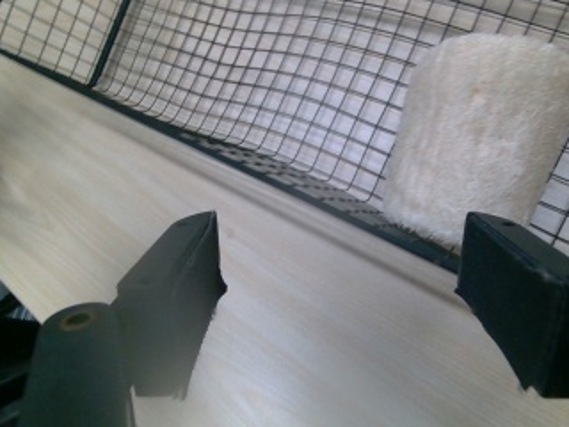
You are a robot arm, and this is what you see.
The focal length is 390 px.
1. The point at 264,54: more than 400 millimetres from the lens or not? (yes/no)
no
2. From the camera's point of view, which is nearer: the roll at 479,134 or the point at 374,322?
the roll at 479,134
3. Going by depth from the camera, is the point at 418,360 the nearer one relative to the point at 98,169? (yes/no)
yes
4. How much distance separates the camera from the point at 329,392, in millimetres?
214 millimetres
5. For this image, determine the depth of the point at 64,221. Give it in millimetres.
328 millimetres
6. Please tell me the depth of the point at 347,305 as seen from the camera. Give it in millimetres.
215 millimetres
